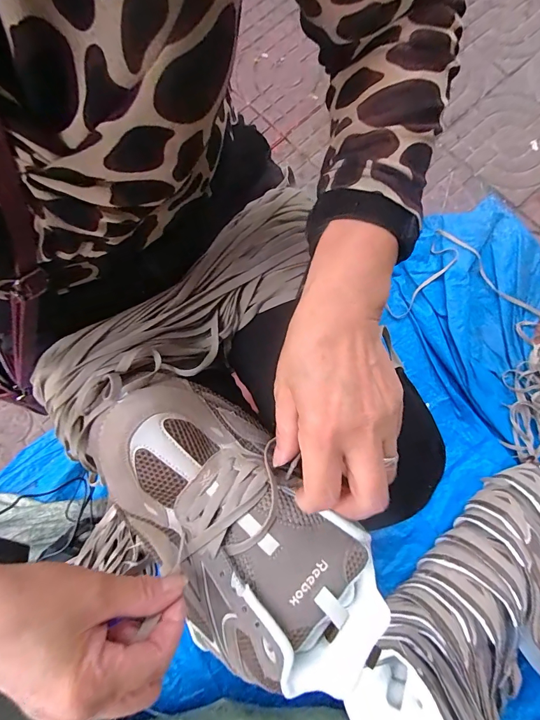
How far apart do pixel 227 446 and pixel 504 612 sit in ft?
1.69

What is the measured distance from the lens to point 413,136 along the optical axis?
22.7 centimetres

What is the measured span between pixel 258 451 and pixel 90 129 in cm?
23.1

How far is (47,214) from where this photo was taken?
0.633 ft

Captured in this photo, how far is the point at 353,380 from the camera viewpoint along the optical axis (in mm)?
213

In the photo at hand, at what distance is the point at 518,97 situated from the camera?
96.6cm

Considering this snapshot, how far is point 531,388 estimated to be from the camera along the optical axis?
29.20 inches

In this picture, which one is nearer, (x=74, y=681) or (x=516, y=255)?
(x=74, y=681)

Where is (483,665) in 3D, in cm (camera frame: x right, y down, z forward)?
(29.4, 42.3, 50.7)

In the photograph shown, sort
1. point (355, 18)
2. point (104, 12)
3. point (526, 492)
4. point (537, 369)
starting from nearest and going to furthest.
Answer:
1. point (104, 12)
2. point (355, 18)
3. point (526, 492)
4. point (537, 369)

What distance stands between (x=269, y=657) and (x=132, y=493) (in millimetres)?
141

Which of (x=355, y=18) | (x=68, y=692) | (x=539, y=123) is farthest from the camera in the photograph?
(x=539, y=123)

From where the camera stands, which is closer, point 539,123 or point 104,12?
point 104,12

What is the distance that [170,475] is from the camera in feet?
0.88

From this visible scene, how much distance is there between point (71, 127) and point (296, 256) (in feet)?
0.64

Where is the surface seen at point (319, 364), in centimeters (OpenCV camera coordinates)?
(2.8, 0.3, 21.3)

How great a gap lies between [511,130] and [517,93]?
0.12 m

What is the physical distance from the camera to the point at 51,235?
0.672 feet

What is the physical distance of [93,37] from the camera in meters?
0.15

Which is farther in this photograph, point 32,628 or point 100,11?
point 32,628

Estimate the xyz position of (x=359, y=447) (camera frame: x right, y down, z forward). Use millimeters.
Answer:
(50, 49, 208)

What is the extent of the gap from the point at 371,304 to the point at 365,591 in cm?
21.8

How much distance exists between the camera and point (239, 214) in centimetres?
34.1
